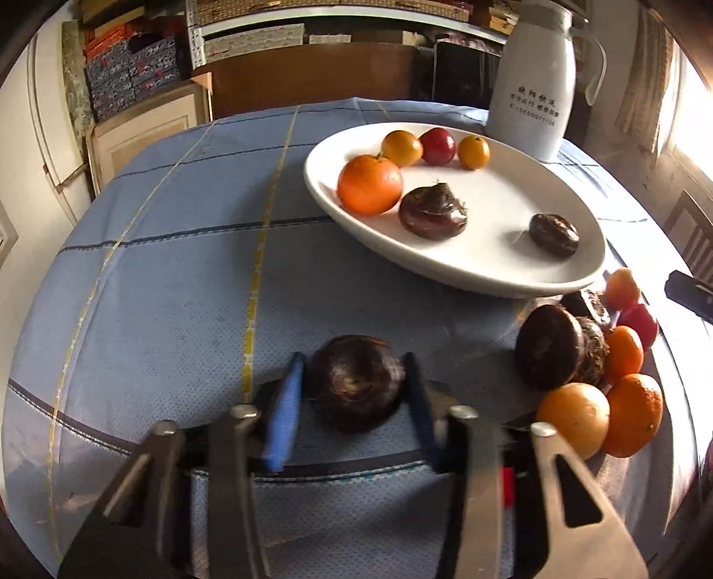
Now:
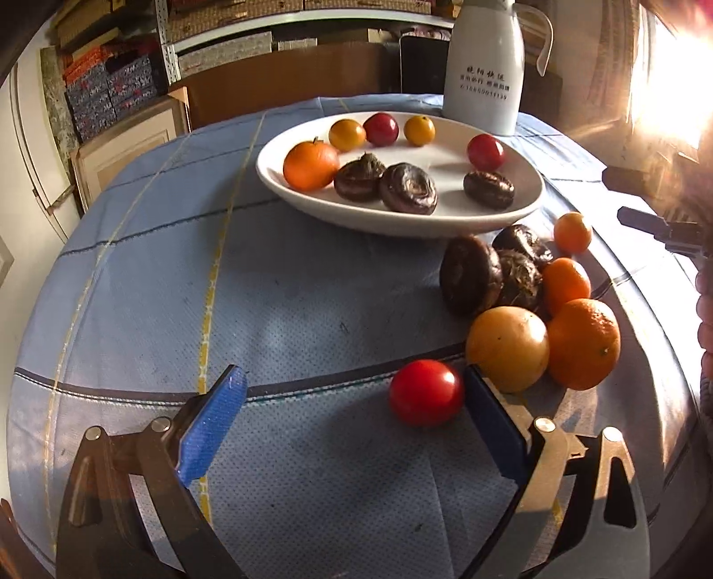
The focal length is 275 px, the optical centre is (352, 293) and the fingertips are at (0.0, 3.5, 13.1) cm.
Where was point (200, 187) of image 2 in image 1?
[228, 188]
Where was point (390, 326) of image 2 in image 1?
[464, 396]
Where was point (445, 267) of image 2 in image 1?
[525, 334]
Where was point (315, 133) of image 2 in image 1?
[365, 141]
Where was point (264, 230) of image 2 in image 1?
[312, 259]
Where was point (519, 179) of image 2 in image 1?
[581, 226]
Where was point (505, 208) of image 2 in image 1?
[568, 258]
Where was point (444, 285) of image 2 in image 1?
[522, 354]
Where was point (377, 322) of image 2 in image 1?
[451, 392]
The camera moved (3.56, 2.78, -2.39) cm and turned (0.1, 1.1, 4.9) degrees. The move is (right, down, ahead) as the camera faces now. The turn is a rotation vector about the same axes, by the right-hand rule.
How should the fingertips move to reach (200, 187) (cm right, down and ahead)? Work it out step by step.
Same point in image 1: (228, 188)
Lens distortion: too large to triangulate
Depth by eye ≈ 25.4 cm
Right of the camera ≈ -16.8 cm
Down from the camera ≈ -11.8 cm
From the fingertips = (right, down, depth) - fingertips = (-16.8, -11.8, 25.4) - (0.0, 3.5, 13.1) = (-16.8, -15.3, 12.3) cm
Between the fingers? no
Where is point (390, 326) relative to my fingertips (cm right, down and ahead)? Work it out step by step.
Same point in image 1: (464, 396)
Lens distortion: too large to triangulate
Depth by eye ≈ 14.1 cm
Right of the camera = (x - centre x) * depth / focal length = (390 - 352) * 14.1 / 275 = 1.9 cm
Down from the camera = (y - centre y) * depth / focal length = (326 - 293) * 14.1 / 275 = 1.7 cm
From the fingertips = (right, down, depth) - fingertips = (1.9, 1.7, 14.1) - (0.0, 3.5, 13.1) = (1.9, -1.8, 1.0) cm
Between the fingers? maybe
